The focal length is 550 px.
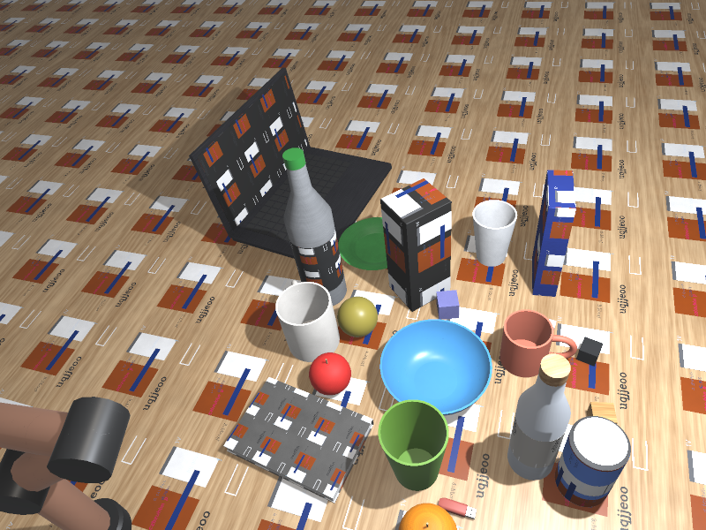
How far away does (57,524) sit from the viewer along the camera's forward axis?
0.651 metres

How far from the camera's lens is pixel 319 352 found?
87.7 cm

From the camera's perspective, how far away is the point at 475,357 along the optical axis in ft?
2.744

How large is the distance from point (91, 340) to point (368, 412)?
52.2cm

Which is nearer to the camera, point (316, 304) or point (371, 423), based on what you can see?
point (371, 423)

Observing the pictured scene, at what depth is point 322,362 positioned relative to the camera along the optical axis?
82.2cm

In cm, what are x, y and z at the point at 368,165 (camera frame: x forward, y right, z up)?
(121.2, 3.4, 21.9)

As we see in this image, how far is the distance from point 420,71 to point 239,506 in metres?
1.172

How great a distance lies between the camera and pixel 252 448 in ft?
2.581

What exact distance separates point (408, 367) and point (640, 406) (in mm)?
332

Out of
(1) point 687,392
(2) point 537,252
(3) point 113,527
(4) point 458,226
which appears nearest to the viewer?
(3) point 113,527

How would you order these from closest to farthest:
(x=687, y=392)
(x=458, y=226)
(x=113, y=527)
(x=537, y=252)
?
(x=113, y=527)
(x=687, y=392)
(x=537, y=252)
(x=458, y=226)

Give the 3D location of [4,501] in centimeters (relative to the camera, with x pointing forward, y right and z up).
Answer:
(57.2, -36.2, -24.5)

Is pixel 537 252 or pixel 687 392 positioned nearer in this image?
pixel 687 392

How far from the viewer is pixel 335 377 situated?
811mm

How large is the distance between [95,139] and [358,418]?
109.4 cm

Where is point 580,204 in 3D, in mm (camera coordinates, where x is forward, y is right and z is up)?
(1068, 441, 117)

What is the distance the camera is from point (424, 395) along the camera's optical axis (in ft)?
2.711

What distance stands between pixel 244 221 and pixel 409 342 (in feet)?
1.507

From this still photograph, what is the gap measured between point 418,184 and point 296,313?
293mm

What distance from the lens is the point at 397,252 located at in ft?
2.856

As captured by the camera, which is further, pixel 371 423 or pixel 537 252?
pixel 537 252

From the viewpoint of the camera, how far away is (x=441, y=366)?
85.7cm
